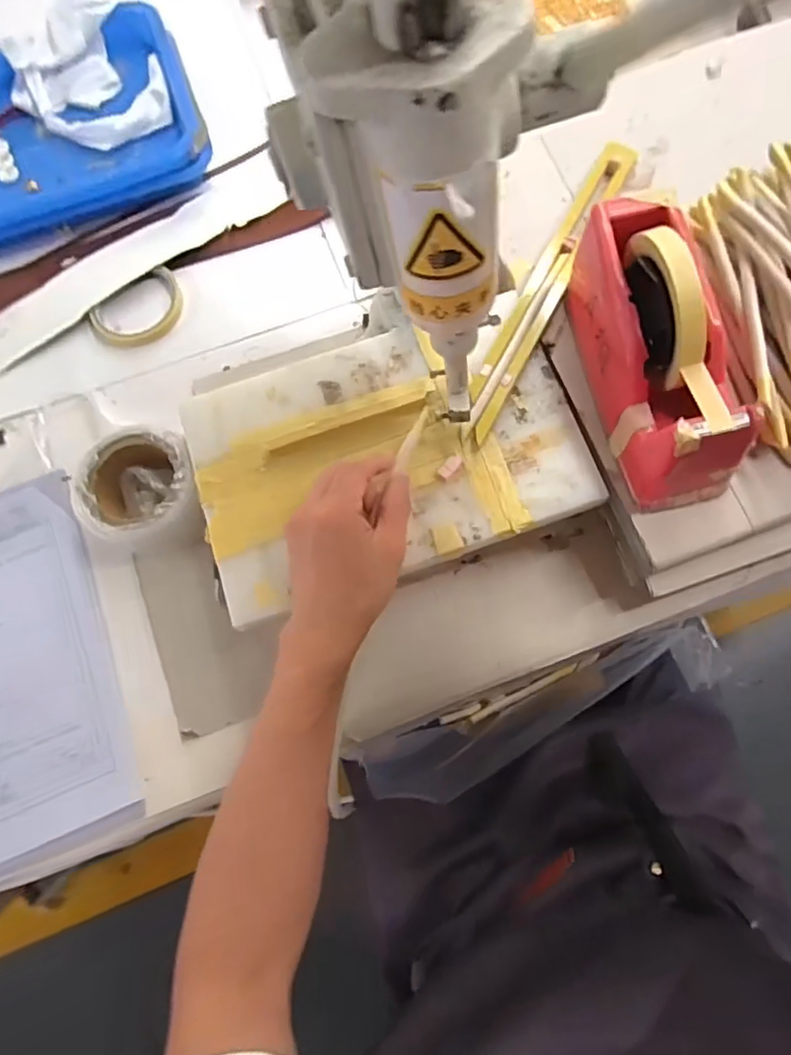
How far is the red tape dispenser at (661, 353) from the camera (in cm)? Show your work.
Edge pixels: (601, 202), (705, 501)
Real size ≈ 22.4 cm
Size in the image = √((705 − 601)² + (501 − 202)²) = 317 px
Focal length ≈ 590 px
Depth = focal length × real size / size in the image = 590 × 22.4 / 317 = 41.7 cm
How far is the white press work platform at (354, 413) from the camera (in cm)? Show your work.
Edge pixels: (202, 510), (562, 394)
Real size ≈ 29.8 cm
Size in the image = √((562 − 202)² + (510 − 394)²) = 378 px
Depth = focal length × real size / size in the image = 590 × 29.8 / 378 = 46.5 cm
